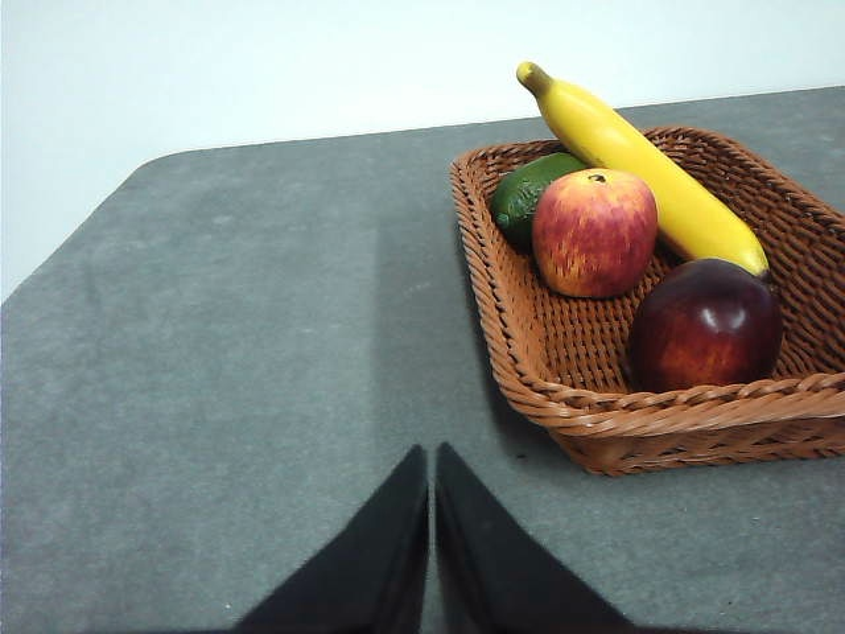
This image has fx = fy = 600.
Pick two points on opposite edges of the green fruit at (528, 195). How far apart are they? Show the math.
Actual size ≈ 6.9 cm
Endpoints: (503, 234), (557, 152)
Apparent size = sqrt((557 - 503)^2 + (234 - 152)^2) = 98 px
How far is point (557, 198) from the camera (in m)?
0.330
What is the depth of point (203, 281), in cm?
42.9
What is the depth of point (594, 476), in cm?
26.0
